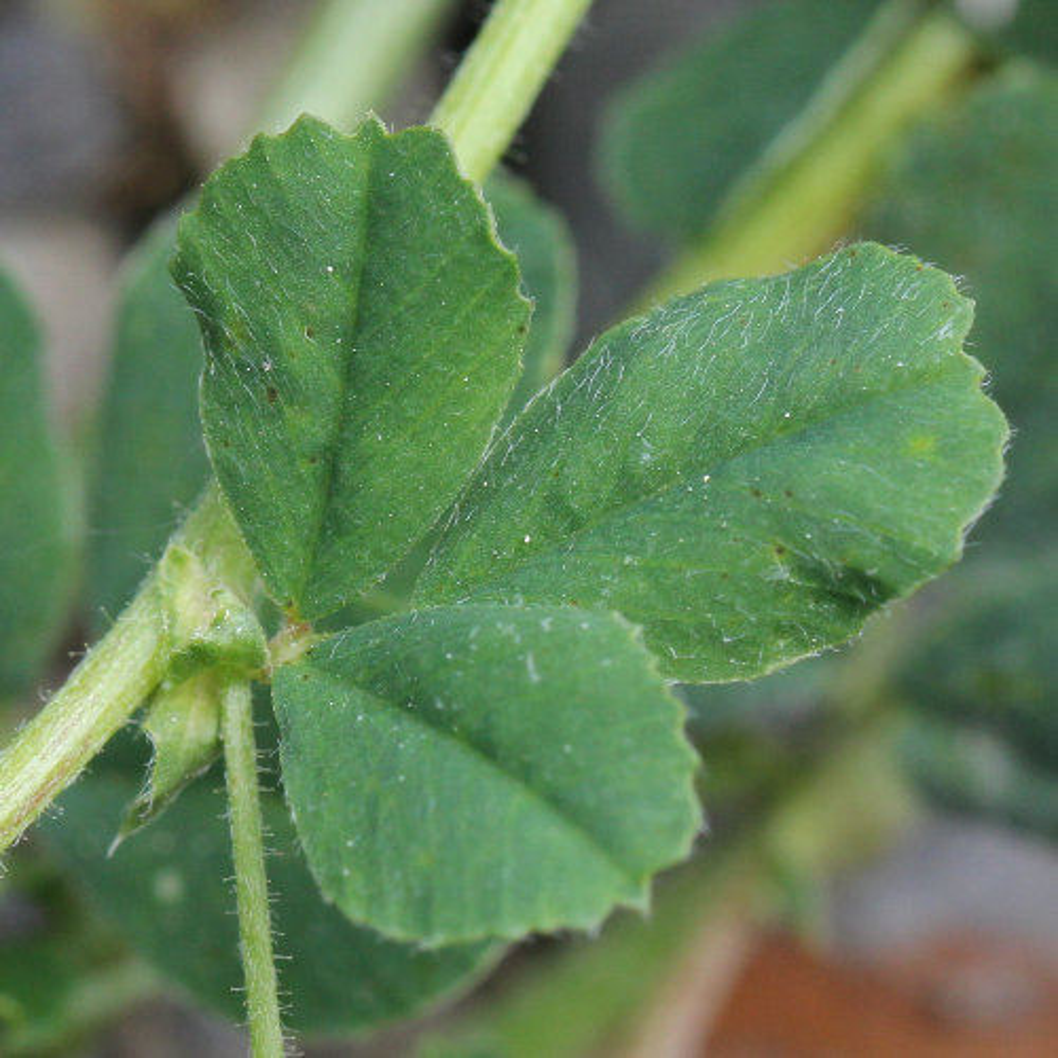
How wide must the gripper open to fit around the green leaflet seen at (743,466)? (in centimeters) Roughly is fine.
roughly 1 cm

